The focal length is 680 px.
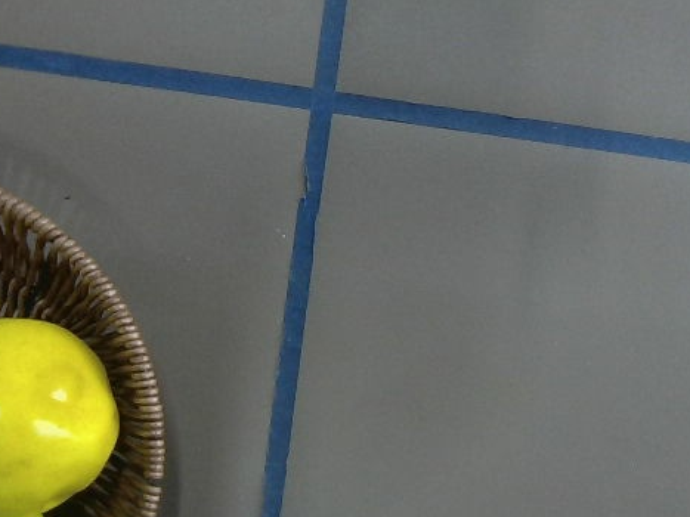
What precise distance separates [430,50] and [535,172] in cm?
7.5

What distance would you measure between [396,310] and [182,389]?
0.106 meters

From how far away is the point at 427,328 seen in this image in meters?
0.322

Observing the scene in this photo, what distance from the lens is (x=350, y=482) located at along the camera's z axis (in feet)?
1.052

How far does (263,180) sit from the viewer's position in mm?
322

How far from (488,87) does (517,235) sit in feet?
0.233

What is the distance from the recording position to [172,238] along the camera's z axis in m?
0.321

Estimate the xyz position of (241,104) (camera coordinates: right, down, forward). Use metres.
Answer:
(-0.048, -0.071, 0.322)

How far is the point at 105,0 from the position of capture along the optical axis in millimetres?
322

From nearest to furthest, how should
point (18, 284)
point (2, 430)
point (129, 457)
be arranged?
point (2, 430), point (129, 457), point (18, 284)

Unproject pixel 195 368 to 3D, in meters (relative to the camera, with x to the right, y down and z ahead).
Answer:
(-0.069, 0.051, 0.320)

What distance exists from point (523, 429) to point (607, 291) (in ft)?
0.255

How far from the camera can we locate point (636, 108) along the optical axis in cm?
32.4

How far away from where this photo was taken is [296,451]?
321 mm

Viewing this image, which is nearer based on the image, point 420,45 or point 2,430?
point 2,430

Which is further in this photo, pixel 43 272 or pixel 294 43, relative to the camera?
pixel 294 43

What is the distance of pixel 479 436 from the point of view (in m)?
0.322

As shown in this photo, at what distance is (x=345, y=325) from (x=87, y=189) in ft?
0.437

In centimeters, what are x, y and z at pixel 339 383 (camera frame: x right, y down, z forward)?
(-0.3, 5.9, 32.1)

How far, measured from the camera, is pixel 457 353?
322 millimetres

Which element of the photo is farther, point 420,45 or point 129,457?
point 420,45

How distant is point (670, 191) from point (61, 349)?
281 millimetres

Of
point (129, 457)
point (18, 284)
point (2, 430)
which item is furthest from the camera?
point (18, 284)
